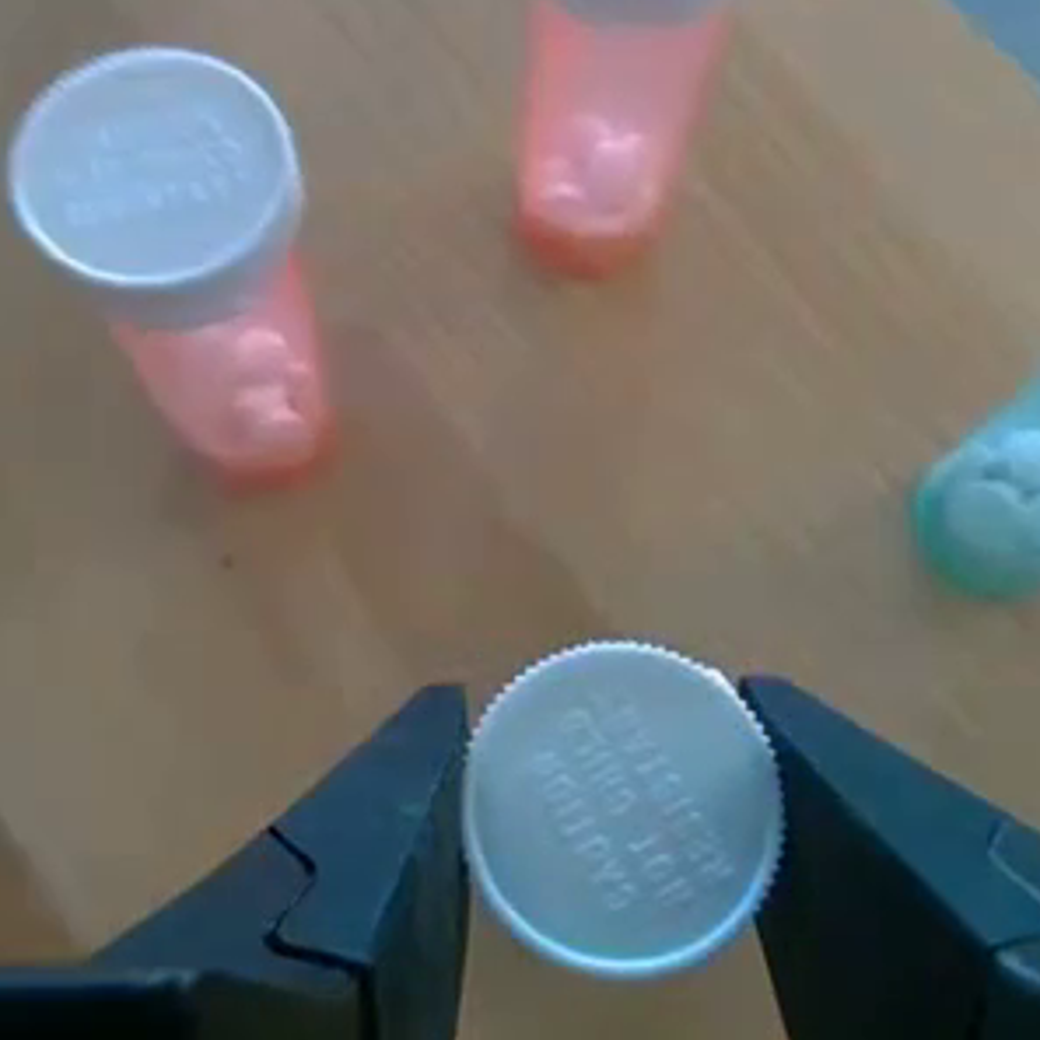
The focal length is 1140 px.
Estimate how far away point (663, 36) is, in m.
0.12
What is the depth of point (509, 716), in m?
0.10
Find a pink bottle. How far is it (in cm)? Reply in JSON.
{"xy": [152, 152], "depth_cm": 10.6}
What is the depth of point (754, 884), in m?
0.09
